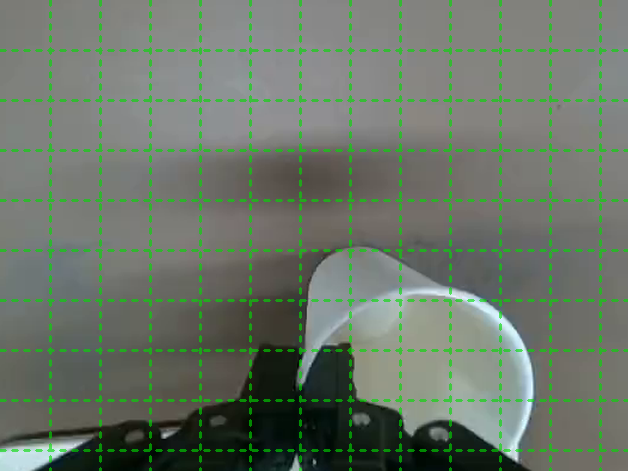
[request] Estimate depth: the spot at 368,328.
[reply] 24.4 cm
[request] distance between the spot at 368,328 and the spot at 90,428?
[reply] 16.1 cm
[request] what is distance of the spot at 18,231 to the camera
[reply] 23.5 cm
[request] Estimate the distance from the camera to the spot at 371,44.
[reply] 22.6 cm
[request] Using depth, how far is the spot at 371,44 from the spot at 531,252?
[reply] 14.2 cm
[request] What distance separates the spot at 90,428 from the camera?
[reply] 25.8 cm
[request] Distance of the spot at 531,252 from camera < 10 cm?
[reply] no
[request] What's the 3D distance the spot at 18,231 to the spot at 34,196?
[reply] 2.0 cm
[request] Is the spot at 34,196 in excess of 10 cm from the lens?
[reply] yes
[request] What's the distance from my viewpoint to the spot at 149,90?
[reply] 22.5 cm
